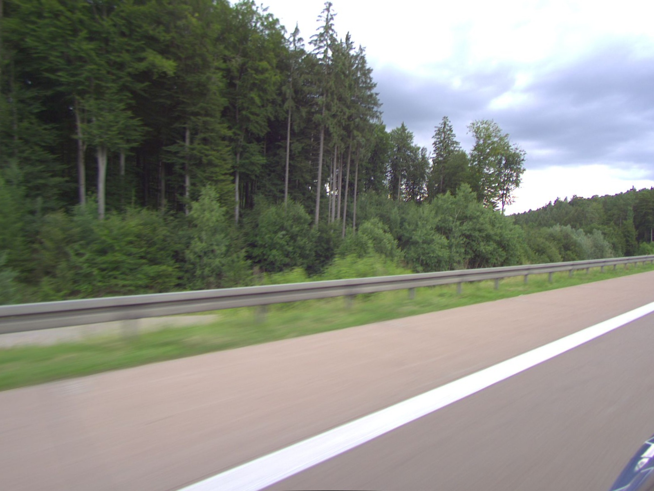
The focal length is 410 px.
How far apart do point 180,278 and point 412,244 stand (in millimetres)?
31774

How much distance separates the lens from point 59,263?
28.4 meters

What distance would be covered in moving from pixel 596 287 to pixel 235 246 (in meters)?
33.3

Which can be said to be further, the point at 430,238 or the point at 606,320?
the point at 430,238

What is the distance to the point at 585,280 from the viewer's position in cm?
1470

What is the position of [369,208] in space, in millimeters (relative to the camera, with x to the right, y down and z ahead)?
(7427, -6221, 71284)

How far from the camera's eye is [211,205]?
3634 cm

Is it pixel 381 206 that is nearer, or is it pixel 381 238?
pixel 381 238

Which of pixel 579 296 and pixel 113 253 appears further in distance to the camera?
pixel 113 253

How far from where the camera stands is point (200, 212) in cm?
3668

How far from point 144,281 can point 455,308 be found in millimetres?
30553

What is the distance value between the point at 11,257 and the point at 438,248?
44.2 metres

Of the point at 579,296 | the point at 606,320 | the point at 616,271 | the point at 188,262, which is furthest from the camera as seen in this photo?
the point at 188,262

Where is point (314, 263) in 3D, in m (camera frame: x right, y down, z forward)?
(-1.47, 2.11, 49.96)

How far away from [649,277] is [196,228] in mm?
32557

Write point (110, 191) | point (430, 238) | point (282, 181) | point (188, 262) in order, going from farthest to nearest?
1. point (282, 181)
2. point (430, 238)
3. point (110, 191)
4. point (188, 262)

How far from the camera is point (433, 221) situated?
54.9 m

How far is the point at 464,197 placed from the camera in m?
68.5

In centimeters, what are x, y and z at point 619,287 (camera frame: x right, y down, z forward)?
(936, 129, 1289)

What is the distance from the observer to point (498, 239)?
6618 centimetres

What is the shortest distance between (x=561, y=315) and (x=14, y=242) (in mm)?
35510

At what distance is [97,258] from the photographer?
28928 mm

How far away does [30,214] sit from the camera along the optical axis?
36.0 metres
